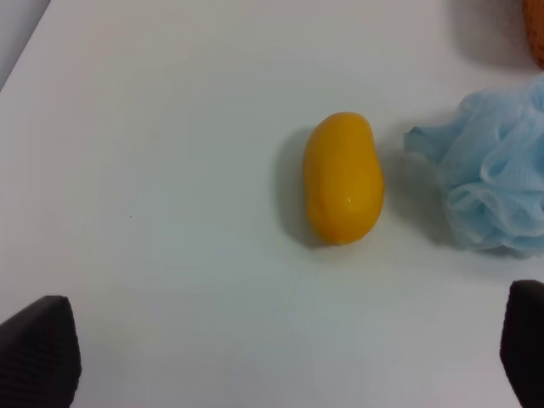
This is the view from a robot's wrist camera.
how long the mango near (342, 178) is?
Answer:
8.3cm
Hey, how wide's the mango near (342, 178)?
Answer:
4.8cm
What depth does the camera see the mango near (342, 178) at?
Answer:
29.5cm
